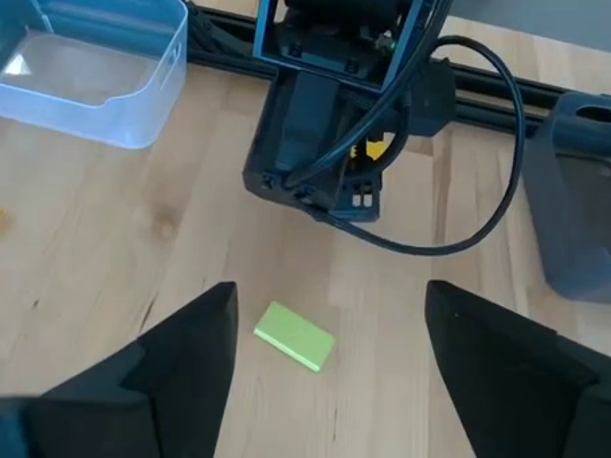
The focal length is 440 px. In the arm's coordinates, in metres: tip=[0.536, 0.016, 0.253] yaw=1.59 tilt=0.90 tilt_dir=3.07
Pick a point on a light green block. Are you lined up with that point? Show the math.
Light green block: pixel (296, 337)
Where the gripper would land if it went straight down: (274, 426)
Offset right in the picture: about 0.014 m
Offset up in the picture: about 0.066 m
Picture right, in the arm's axes = (cos(yaw), sin(yaw)) = (cos(1.59), sin(1.59)) = (-0.019, 1.000)
Picture up, in the arm's axes = (-sin(yaw), cos(yaw)) = (-1.000, -0.019)
Move = offset right * picture right + offset up * picture up = 0.014 * (-0.019, 1.000) + 0.066 * (-1.000, -0.019) = (-0.066, 0.013) m
Goal = tip + move = (0.536, 0.016) + (-0.066, 0.013) = (0.470, 0.029) m
Length of the move = sqrt((-0.066)^2 + 0.013^2) = 0.067 m
Lined up (within 0.02 m)? 0.067 >= 0.02, so no
